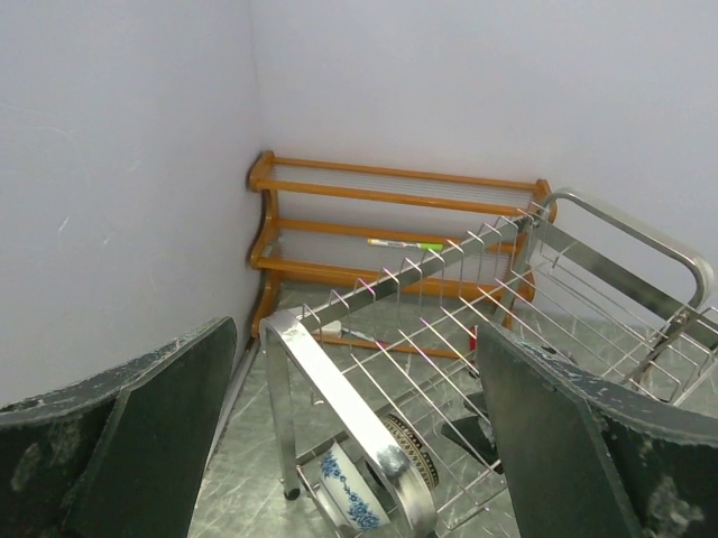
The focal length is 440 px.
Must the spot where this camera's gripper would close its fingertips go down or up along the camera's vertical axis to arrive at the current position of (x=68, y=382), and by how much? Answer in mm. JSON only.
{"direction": "down", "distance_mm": 78}

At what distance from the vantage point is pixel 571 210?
0.785 metres

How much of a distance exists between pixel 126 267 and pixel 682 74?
77.7cm

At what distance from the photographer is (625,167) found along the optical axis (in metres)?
0.722

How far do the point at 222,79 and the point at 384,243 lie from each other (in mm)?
407

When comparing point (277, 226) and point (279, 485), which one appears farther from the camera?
point (277, 226)

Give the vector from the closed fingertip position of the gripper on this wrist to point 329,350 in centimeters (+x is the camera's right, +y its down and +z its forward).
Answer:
(-5.5, 12.9, 68.3)

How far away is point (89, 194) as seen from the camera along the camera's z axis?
0.371m

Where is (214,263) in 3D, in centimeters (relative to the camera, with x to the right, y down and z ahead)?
(-21.1, -1.2, 64.7)

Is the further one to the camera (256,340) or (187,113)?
(256,340)

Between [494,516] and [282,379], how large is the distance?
42.0cm

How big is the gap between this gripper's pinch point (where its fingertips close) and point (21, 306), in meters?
0.300

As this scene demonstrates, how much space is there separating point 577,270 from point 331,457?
62.1cm

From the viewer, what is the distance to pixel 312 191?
718mm

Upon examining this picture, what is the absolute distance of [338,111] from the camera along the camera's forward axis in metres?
0.739

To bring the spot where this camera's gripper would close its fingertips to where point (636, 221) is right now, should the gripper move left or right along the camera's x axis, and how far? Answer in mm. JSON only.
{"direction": "right", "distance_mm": 300}

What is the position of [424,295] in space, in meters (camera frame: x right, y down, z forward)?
(0.144, 0.050, 0.951)

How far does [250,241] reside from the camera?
78.9 cm

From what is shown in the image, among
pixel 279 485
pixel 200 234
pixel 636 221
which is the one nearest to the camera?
pixel 636 221

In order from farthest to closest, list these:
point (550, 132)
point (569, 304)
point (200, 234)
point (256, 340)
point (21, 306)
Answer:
point (569, 304), point (256, 340), point (550, 132), point (200, 234), point (21, 306)

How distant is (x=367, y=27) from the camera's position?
65.5 centimetres

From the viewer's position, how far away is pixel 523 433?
0.108m

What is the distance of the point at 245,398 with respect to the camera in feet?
2.452

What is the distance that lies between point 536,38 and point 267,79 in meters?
0.418

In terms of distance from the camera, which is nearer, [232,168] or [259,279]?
[232,168]

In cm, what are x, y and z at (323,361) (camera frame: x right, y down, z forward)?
(-2.4, 6.3, 30.9)

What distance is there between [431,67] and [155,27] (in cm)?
40.5
